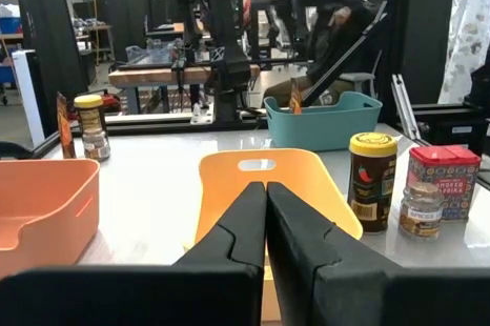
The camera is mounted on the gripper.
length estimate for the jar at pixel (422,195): 0.065 m
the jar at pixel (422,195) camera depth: 0.360 m
